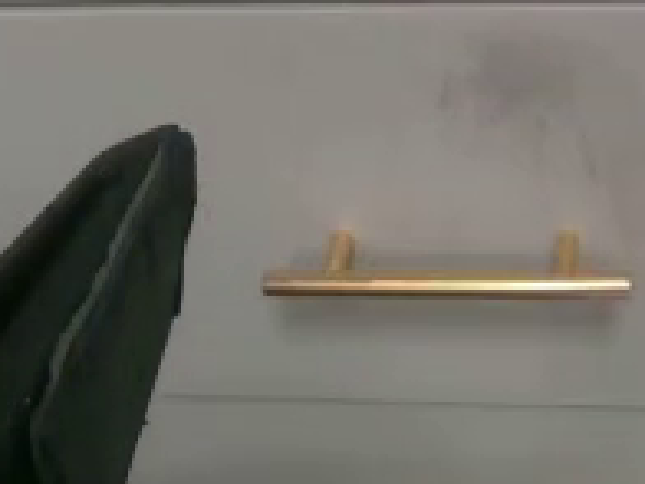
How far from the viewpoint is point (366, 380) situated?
561 mm

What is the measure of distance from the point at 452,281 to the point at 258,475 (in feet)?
0.779

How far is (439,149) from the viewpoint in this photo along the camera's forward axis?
44.1 centimetres

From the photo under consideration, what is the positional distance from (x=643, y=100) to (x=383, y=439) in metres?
0.272

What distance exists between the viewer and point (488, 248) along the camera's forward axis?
477 millimetres

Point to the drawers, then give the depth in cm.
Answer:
(468, 126), 42.9 cm

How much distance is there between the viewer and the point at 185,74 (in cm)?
43.6

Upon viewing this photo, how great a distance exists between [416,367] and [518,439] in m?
0.081

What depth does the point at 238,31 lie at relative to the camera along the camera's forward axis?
0.415 m

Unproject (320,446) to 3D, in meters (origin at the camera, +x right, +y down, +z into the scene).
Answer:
(0.001, 0.114, 0.614)

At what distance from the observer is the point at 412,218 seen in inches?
18.55

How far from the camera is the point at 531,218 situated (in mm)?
459

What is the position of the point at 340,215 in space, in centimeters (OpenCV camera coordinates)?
(0.9, -1.2, 47.7)

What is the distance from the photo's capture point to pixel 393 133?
438 millimetres
